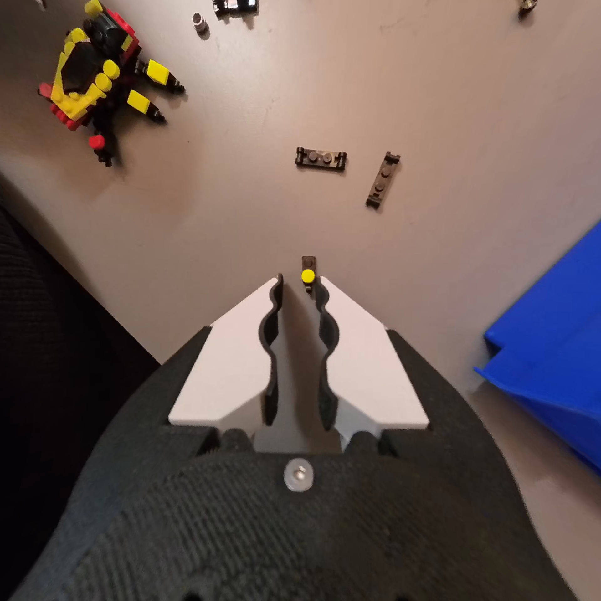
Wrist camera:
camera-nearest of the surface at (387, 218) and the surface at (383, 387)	the surface at (383, 387)
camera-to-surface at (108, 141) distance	0.157 metres
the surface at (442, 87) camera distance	0.133 metres
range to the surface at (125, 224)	0.169 metres
